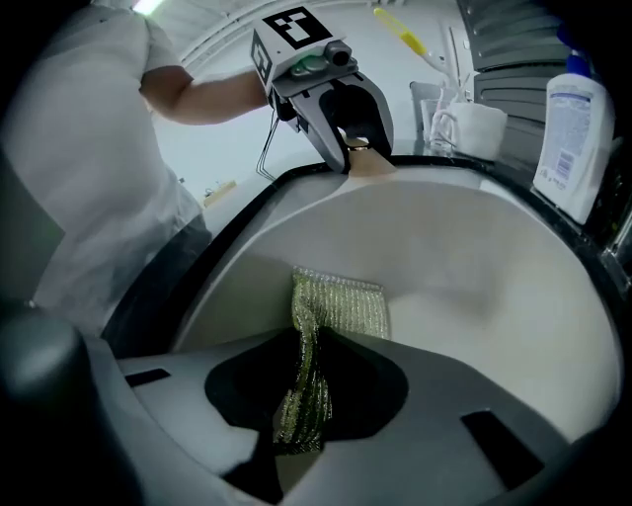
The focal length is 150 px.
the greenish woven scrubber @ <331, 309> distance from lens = 121 mm
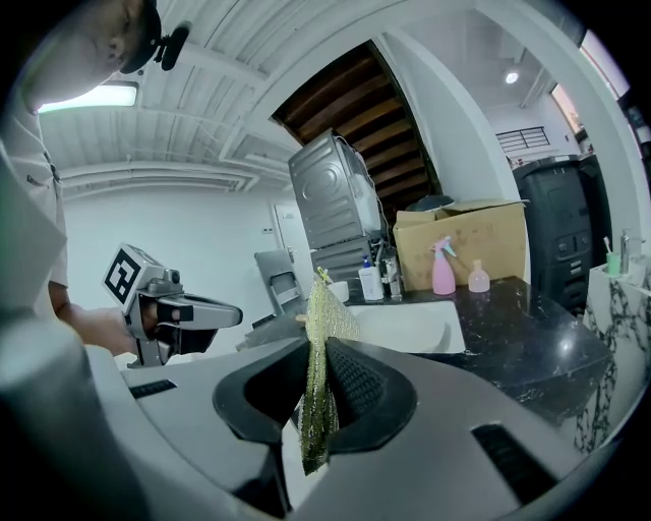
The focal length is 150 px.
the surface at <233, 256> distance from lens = 2034 mm
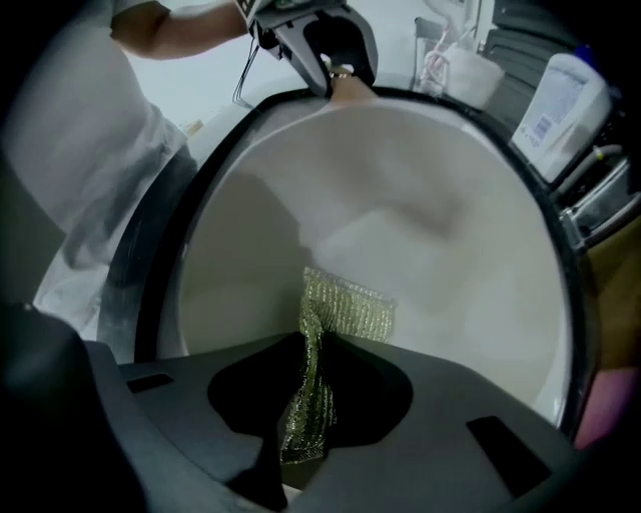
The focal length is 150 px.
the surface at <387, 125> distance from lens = 120 mm
